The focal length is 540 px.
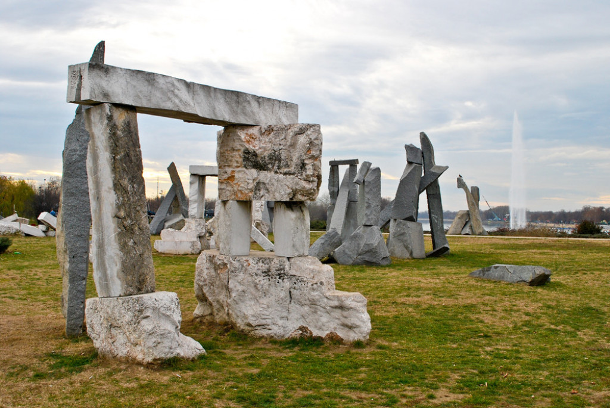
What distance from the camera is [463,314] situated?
7.57 metres

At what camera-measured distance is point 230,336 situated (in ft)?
20.3

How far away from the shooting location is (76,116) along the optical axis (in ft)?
20.7

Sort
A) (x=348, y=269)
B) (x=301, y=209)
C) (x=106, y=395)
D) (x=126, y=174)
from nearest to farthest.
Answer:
(x=106, y=395)
(x=126, y=174)
(x=301, y=209)
(x=348, y=269)

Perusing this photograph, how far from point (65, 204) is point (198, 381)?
8.96 feet

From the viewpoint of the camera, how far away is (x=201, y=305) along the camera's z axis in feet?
22.5

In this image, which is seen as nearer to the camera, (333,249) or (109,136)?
(109,136)

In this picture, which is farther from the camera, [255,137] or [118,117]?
[255,137]

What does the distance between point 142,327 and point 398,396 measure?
2.37 meters

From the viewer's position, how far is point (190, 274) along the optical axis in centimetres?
1127

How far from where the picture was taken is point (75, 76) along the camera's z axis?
193 inches

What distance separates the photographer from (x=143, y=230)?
5.23 m

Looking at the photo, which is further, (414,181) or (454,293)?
(414,181)

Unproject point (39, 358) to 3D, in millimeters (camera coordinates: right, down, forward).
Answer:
(-2598, 1513, 5254)

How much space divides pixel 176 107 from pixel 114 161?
34.9 inches

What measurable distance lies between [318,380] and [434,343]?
1875mm

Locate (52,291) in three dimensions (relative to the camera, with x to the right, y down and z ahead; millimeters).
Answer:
(-4265, 1480, 9094)

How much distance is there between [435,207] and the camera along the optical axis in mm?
15188

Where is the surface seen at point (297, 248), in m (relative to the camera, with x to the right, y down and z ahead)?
(-0.09, 0.52, 6.23)

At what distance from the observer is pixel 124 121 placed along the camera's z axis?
5.11 m

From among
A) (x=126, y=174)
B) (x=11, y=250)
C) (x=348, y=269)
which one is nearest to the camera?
(x=126, y=174)

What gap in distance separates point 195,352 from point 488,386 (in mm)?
2762

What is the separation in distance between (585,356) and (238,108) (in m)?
4.59
